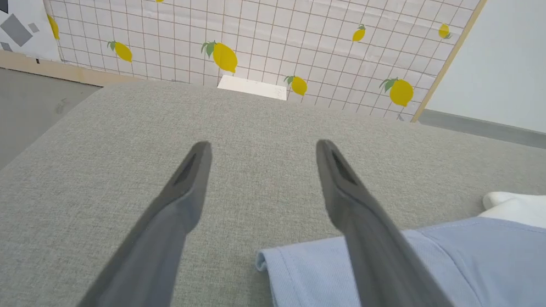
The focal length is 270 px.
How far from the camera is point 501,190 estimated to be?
1.035 ft

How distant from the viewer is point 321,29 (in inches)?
29.02

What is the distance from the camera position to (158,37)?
758 mm

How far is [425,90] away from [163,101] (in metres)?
0.805

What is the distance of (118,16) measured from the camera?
718mm

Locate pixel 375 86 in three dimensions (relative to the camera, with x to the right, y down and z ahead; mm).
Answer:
(312, -208, 842)

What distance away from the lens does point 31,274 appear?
0.520 feet

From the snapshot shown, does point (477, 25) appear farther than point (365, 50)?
Yes

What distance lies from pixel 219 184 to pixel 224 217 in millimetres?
34

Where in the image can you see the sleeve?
[308,283]

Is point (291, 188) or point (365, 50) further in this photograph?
point (365, 50)

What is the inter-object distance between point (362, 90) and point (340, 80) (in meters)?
0.080

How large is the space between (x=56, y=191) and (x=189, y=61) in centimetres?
68.2

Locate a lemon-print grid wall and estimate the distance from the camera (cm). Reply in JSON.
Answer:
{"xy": [259, 14], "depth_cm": 71.3}

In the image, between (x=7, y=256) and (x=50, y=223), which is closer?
(x=7, y=256)

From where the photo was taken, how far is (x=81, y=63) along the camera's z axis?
81.6cm

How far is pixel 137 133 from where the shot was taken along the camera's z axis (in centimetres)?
27.5

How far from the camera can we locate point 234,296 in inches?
6.82

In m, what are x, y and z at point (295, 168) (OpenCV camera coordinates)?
(0.022, 0.014, 0.271)
